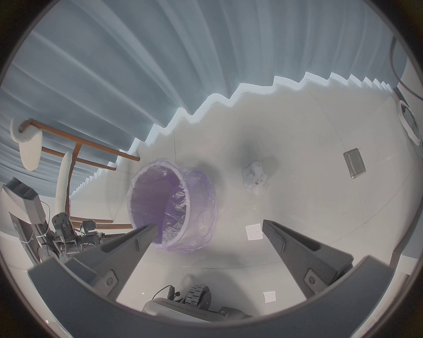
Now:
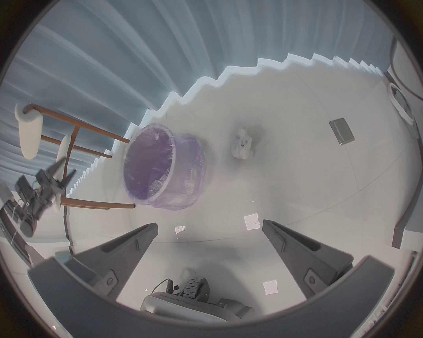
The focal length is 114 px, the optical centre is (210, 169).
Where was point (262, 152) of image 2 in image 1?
[275, 186]
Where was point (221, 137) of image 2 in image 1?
[233, 166]
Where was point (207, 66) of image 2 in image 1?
[219, 83]
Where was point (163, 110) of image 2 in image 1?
[170, 127]
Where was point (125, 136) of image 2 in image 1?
[129, 151]
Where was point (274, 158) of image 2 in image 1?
[286, 193]
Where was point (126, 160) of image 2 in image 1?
[134, 194]
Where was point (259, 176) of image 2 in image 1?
[270, 210]
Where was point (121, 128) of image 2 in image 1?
[126, 142]
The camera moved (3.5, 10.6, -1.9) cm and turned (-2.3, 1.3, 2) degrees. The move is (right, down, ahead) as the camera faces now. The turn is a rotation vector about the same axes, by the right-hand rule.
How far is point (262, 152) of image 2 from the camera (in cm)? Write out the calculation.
Match in image 1: (275, 186)
Lens distortion: too large to triangulate
Depth ≈ 42.4 cm
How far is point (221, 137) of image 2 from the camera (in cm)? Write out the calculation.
Match in image 1: (233, 166)
Lens distortion: small
Corrected for the turn = (233, 166) rotated by (2.3, -1.3, -2) degrees = (230, 161)
Parallax in y = 161 − 137 = 24 px
Pixels from centre = 161 − 169 = -8 px
Depth = (focal length × move down − pixels from centre × move ahead) ÷ parallax = (114 × 10.6 − (-8) × (-1.9)) ÷ 24 = (1208.4 − 15.2) ÷ 24 = 1193.2 ÷ 24 = 49.7 cm
